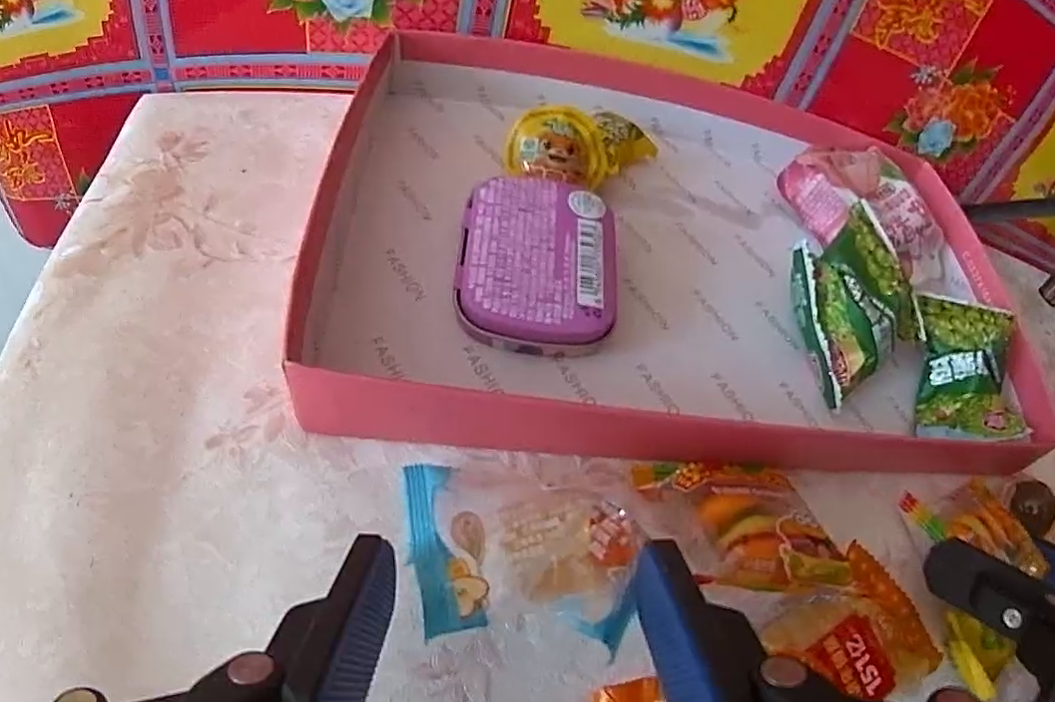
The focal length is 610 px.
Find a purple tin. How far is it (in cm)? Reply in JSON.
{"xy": [534, 278], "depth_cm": 17.3}
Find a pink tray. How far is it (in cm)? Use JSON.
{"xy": [378, 355], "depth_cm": 17.1}
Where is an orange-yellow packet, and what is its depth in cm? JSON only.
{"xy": [767, 539], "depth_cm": 13.2}
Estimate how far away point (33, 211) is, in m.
0.275
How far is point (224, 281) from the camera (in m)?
0.177
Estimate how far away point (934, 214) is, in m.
0.251
